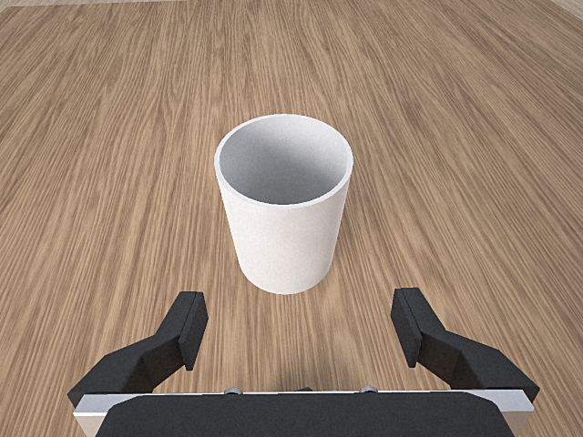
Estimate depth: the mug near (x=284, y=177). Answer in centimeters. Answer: 27.1 cm
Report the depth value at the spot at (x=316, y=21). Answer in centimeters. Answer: 58.2 cm
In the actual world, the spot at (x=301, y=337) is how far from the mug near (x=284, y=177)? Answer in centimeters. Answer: 13.0 cm
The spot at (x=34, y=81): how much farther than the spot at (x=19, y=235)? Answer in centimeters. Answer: 15.8 cm
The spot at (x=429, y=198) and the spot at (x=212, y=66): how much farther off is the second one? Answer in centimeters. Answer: 15.7 cm
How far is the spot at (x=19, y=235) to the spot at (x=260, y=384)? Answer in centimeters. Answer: 26.4 cm
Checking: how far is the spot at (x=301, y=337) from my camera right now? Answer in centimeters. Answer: 24.3 cm
